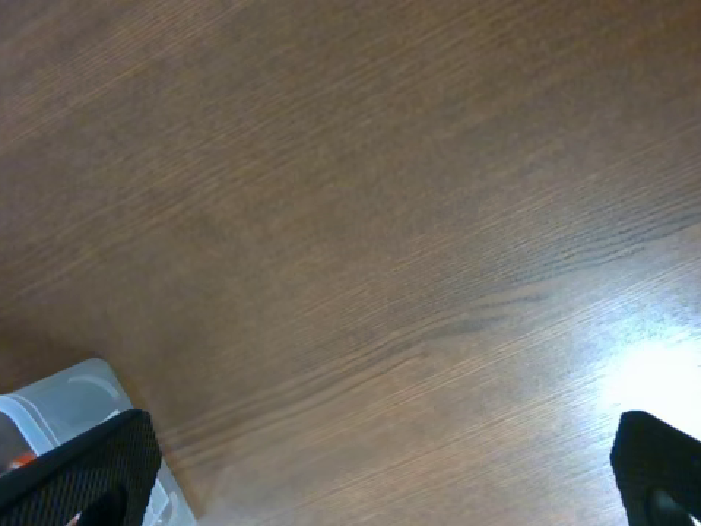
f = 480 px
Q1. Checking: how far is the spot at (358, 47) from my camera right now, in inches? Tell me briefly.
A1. The depth of the spot at (358, 47) is 12.7 inches.

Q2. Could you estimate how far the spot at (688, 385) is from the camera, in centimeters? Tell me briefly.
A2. In this image, the depth of the spot at (688, 385) is roughly 33.5 centimeters.

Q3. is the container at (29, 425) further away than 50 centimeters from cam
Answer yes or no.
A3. No

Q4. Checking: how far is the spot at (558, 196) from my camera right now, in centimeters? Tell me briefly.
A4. The estimated depth of the spot at (558, 196) from the camera is 32.4 centimeters.

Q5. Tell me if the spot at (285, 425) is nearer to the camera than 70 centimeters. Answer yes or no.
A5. Yes

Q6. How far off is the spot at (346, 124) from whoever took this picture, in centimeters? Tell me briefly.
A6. The spot at (346, 124) sits 33.1 centimeters from the camera.

